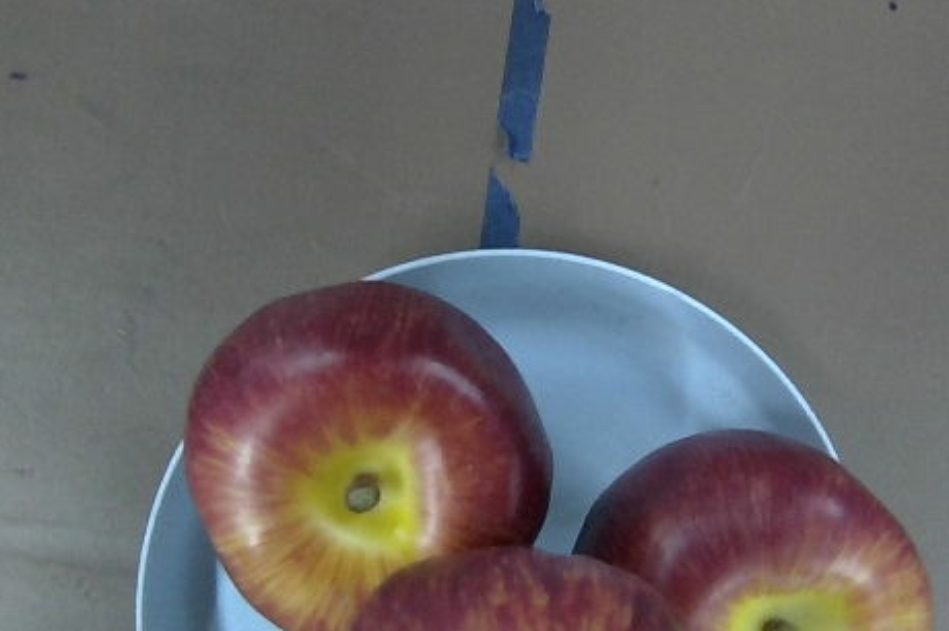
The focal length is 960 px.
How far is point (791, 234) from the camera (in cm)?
25.3
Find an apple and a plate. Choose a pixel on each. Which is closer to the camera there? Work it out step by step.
Apple: pixel (368, 438), depth ≈ 18.2 cm
Plate: pixel (628, 363), depth ≈ 24.6 cm
Compare the depths: 18.2 < 24.6
Closer: apple
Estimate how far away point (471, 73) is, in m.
0.247
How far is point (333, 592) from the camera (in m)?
0.182
